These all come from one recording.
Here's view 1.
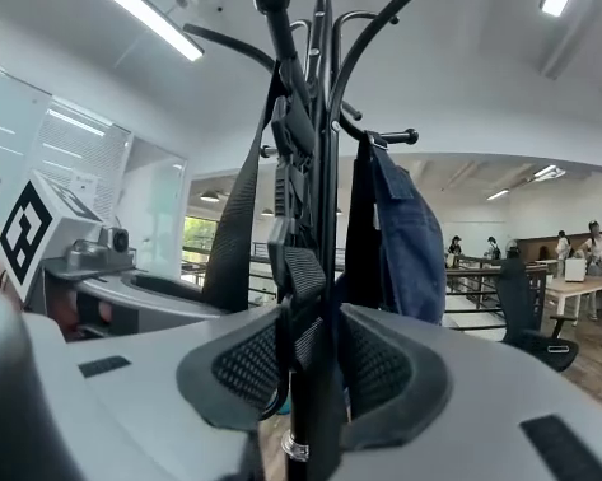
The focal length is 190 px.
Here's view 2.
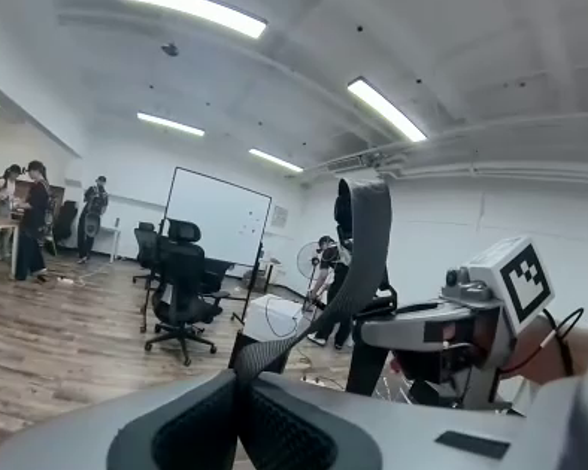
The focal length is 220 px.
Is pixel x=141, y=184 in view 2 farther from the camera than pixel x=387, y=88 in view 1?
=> Yep.
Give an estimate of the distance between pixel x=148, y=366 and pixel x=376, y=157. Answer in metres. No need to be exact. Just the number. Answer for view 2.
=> 4.7
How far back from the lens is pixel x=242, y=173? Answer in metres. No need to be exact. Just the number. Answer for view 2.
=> 5.4
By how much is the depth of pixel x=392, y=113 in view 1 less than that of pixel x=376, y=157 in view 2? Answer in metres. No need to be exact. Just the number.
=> 2.5
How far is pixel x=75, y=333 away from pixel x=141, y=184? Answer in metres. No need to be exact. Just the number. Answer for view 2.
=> 3.9
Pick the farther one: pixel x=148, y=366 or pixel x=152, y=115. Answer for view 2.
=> pixel x=152, y=115
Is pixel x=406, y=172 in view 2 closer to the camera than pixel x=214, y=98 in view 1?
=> Nope.
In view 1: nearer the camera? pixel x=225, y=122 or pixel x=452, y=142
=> pixel x=452, y=142
